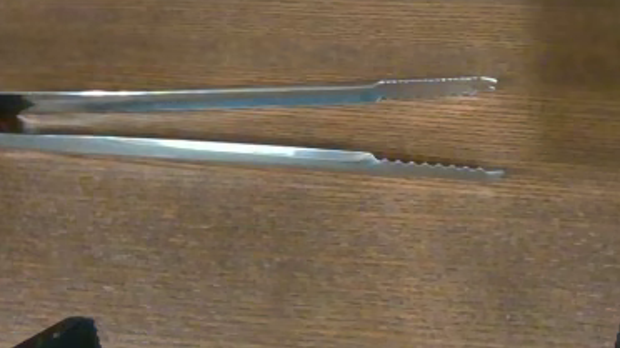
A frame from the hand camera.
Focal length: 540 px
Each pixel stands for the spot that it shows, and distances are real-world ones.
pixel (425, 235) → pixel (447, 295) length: 2.3 cm
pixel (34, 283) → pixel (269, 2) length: 15.7 cm
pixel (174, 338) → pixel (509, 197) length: 13.3 cm
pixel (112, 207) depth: 22.9 cm
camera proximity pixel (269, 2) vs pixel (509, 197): pixel (509, 197)
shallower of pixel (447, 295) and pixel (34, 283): pixel (447, 295)
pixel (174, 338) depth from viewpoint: 20.2 cm
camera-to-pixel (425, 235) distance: 19.9 cm
